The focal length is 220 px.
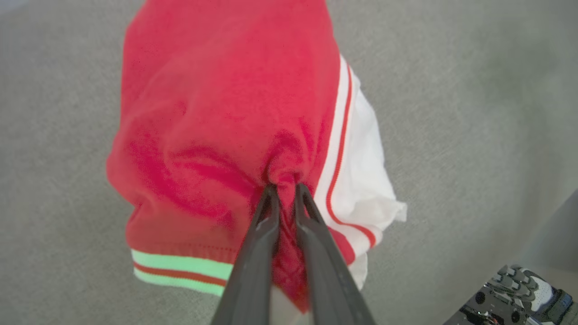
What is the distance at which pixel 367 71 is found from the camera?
0.22 meters

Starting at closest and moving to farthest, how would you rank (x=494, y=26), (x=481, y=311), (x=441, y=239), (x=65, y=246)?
(x=65, y=246), (x=441, y=239), (x=494, y=26), (x=481, y=311)

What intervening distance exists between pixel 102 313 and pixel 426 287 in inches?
10.85

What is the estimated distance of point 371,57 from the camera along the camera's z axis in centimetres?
22.0

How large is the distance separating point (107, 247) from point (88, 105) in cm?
12.0

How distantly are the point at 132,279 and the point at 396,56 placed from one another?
1.002 feet

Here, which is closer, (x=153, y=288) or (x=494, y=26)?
(x=153, y=288)

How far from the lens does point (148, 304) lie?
16.1cm

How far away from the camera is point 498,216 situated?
0.23m

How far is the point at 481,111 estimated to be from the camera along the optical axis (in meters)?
0.23

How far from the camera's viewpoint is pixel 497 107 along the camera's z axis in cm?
23.7

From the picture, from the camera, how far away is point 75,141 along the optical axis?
17.6 cm

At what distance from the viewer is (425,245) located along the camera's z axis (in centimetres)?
20.7

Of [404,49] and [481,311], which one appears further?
[481,311]

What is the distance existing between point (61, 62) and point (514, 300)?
79.3 cm

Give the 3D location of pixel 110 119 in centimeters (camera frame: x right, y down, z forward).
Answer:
(-15.2, -3.0, 18.3)

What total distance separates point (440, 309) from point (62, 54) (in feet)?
1.41

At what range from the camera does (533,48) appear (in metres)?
0.26

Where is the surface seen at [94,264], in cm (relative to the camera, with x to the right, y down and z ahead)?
(-14.8, 8.3, 15.9)

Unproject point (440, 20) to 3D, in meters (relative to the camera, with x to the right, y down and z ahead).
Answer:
(0.168, -0.151, 0.242)

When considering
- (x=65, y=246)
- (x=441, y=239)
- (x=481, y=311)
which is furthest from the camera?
(x=481, y=311)

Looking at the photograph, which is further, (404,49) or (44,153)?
(404,49)

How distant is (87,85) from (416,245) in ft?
1.08
